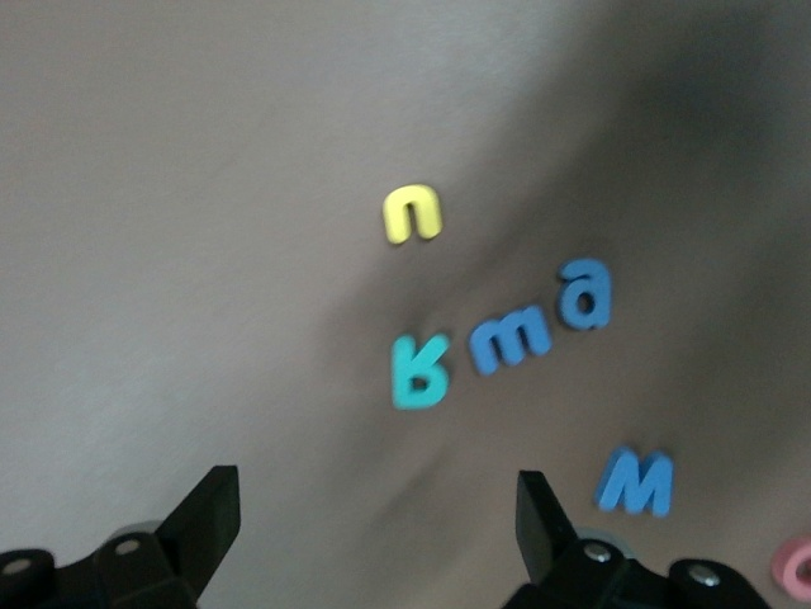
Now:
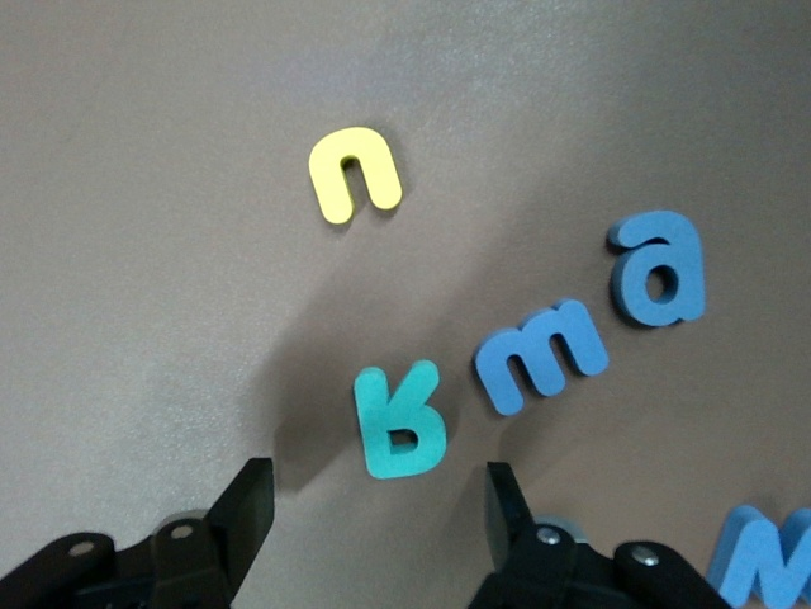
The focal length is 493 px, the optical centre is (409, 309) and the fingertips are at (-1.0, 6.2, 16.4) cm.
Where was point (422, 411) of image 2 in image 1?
[434, 367]
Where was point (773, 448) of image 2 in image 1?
[641, 412]
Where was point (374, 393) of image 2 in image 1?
[404, 352]
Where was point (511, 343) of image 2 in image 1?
[493, 329]
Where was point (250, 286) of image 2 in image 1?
[335, 273]
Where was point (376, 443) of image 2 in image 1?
[401, 385]
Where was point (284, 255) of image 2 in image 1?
[358, 257]
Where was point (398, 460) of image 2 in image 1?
[413, 397]
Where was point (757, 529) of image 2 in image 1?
[626, 461]
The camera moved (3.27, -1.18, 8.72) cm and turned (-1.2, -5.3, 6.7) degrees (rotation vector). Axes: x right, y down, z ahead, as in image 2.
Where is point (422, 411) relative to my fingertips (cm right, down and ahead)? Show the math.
In image 1: (434, 367)
Lens distortion: small
Without the rotation = (434, 367) rotated by (1.2, 5.3, -6.7) degrees = (486, 351)
Parallax in x = 486 - 422 = 64 px
Pixels from centre = 486 - 409 = 77 px
Depth = (focal length × move right - pixels from centre × move ahead) / parallax = (493 × 3.27 - 77 × 8.72) / 64 = (1612.11 - 671.44) / 64 = 940.67 / 64 = 14.7 cm
Right of the camera = (x - centre x) × depth / focal length = (422 - 409) × 14.7 / 493 = 0.4 cm
Down from the camera = (y - centre y) × depth / focal length = (411 - 309) × 14.7 / 493 = 3.0 cm
From the fingertips = (right, down, depth) - fingertips = (0.4, 3.0, 14.7) - (-1.0, 6.2, 16.4) = (1.4, -3.2, -1.7) cm
Would the fingertips close on that exact spot? no
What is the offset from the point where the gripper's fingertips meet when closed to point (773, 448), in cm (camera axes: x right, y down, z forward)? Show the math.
In image 1: (641, 412)
Lens distortion: small
Without the rotation = (641, 412) rotated by (1.2, 5.3, -6.7) degrees = (709, 374)
Parallax in y = 374 - 448 = -74 px
Pixels from centre = 374 - 309 = 65 px
Depth = (focal length × move down - pixels from centre × move ahead) / parallax = (493 × (-1.18) - 65 × 8.72) / (-74) = (-581.74 - 566.8) / (-74) = -1148.54 / (-74) = 15.5 cm
Right of the camera ≈ 11.6 cm
Down from the camera ≈ 4.4 cm
From the fingertips = (right, down, depth) - fingertips = (11.6, 4.4, 15.5) - (-1.0, 6.2, 16.4) = (12.6, -1.8, -0.9) cm
Would the fingertips close on that exact spot? no
